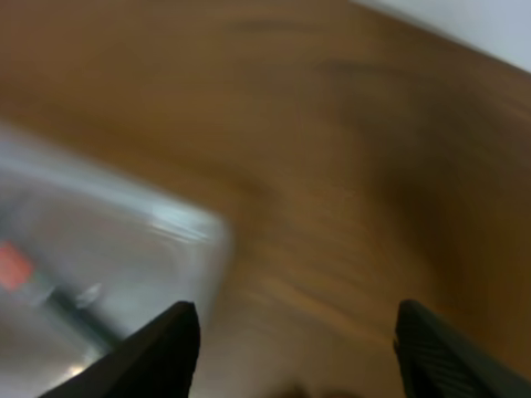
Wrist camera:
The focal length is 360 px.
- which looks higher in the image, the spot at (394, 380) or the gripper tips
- the gripper tips
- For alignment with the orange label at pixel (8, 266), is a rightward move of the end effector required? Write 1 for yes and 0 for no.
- 0
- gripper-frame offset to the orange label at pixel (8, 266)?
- 9.8 inches left, then 4.5 inches down, then 7.3 inches forward
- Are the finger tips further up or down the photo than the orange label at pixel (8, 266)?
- down
